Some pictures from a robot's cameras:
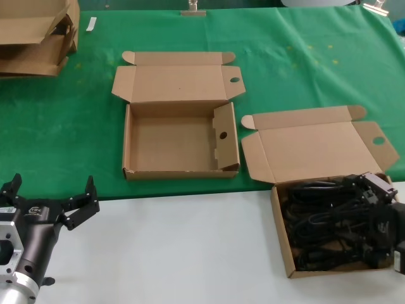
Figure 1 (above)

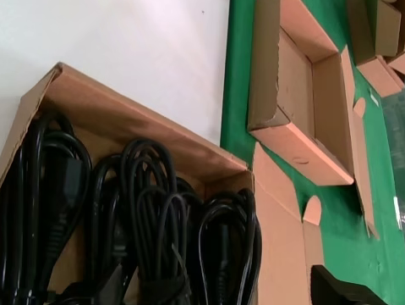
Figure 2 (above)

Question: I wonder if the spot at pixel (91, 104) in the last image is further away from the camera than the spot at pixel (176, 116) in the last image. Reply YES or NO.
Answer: NO

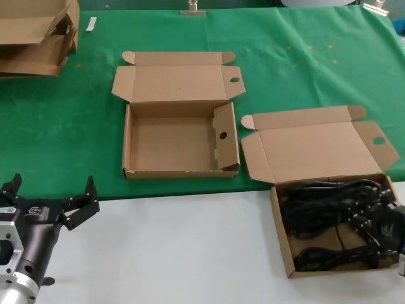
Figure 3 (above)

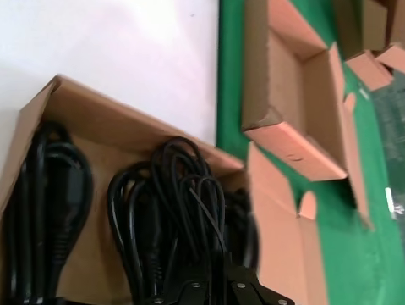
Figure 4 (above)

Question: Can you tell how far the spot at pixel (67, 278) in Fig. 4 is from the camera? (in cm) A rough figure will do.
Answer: 21 cm

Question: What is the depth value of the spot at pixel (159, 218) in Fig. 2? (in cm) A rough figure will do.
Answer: 21 cm

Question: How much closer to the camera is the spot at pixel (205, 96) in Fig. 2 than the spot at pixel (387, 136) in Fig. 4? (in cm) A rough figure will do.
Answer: 306 cm

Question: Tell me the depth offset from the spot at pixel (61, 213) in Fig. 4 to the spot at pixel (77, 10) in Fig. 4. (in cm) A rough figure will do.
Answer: 9 cm

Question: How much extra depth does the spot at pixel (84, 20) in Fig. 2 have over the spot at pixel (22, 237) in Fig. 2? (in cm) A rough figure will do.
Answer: 10 cm

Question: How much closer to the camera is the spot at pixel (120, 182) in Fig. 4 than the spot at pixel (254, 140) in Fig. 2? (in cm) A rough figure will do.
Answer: 17 cm

